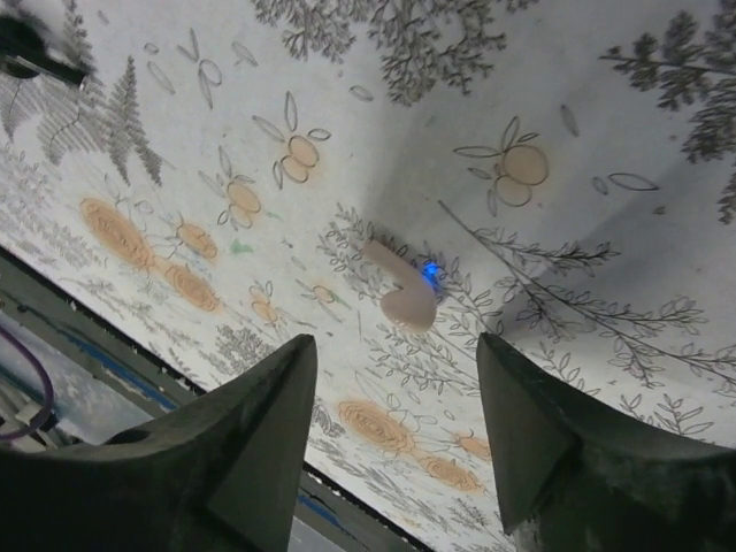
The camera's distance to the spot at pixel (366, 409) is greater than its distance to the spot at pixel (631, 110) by 14 cm.
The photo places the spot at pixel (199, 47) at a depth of 13 cm.
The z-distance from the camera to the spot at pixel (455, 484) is 24 cm.
